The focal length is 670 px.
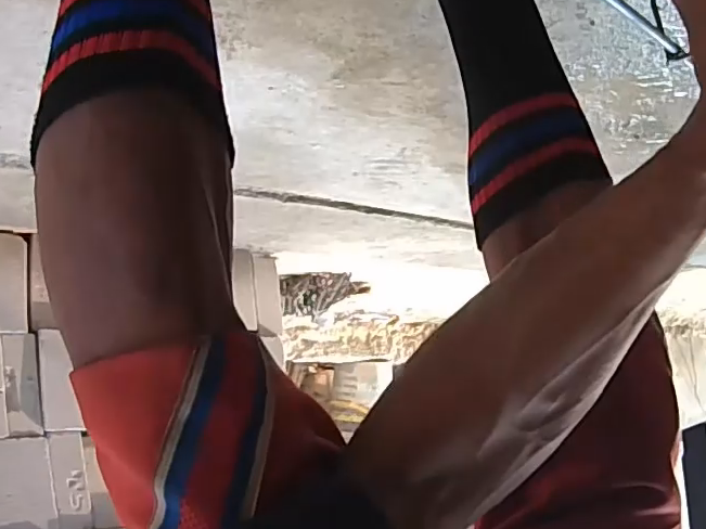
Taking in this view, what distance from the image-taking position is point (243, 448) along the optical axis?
0.725 feet

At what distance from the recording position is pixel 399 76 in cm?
84.7

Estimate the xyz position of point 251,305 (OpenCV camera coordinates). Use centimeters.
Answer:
(-24.2, 9.5, 158.4)

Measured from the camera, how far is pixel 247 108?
0.89 metres

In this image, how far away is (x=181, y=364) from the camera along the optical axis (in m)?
0.22

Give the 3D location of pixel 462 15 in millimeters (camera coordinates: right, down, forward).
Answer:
(75, -183, 464)

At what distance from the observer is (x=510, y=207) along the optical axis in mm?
417

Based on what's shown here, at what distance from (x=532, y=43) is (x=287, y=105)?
0.51 meters

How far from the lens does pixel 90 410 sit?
0.23 m

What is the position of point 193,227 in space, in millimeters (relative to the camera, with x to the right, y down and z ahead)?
(-60, -14, 247)

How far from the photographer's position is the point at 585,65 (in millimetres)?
826

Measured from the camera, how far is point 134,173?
230 mm

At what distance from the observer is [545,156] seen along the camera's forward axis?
403 mm
